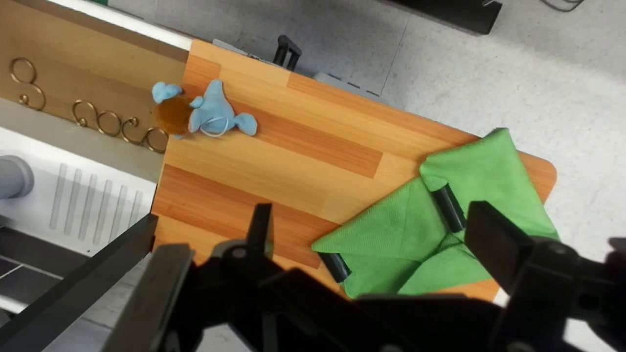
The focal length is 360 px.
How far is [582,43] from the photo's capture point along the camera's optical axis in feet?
2.820

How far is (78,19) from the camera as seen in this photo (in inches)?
17.93

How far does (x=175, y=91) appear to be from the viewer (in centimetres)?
36.0

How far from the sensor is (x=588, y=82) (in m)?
0.877

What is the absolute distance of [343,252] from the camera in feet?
1.241

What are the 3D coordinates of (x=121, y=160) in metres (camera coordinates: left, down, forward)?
(0.230, -0.020, 0.430)

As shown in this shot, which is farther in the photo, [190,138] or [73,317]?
[190,138]

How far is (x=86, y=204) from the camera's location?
0.414 meters

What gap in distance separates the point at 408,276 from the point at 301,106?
20.4cm

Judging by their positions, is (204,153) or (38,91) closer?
(204,153)

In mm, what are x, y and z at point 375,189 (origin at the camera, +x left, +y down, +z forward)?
(-67, 14, 381)

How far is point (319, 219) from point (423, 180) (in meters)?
0.118

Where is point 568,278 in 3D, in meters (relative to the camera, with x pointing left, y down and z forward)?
(-0.067, 0.027, 0.094)

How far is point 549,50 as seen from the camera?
2.850 ft

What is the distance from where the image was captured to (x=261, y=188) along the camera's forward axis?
1.290 feet

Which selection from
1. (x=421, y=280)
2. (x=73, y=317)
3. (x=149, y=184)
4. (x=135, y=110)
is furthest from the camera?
(x=135, y=110)

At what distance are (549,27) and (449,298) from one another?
1006 millimetres

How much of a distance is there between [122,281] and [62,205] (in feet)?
0.429

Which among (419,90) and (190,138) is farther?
(419,90)

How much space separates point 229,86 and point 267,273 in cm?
30.6

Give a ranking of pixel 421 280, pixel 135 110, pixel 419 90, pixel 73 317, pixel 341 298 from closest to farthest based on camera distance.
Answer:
pixel 341 298 < pixel 73 317 < pixel 421 280 < pixel 135 110 < pixel 419 90

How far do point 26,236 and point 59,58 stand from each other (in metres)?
0.233

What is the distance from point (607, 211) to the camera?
0.939 meters
